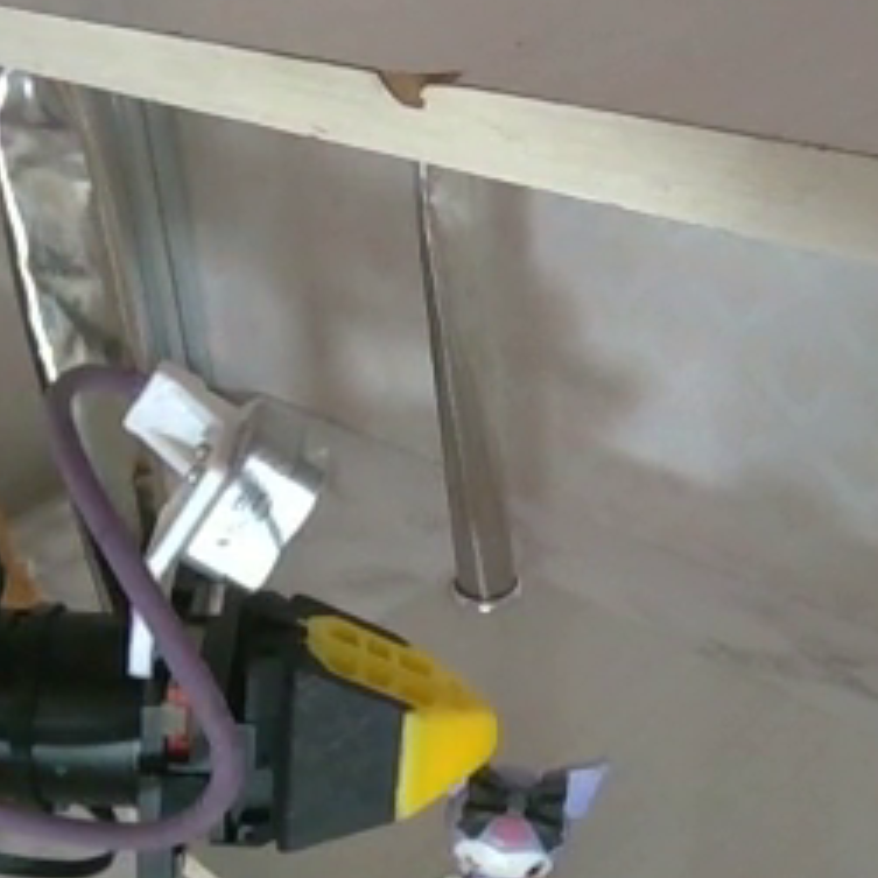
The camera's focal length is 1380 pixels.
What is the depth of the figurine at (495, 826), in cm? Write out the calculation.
Real size ≈ 3.4 cm
Opposite edges: (451, 804), (555, 856)
Size in pixels = √((555 − 451)² + (856 − 804)²) = 116 px
Distance from the camera = focal length × real size ÷ size in pixels = 1380 × 3.4 ÷ 116 = 40.4 cm
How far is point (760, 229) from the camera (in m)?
0.20
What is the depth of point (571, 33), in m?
0.25
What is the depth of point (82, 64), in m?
0.32
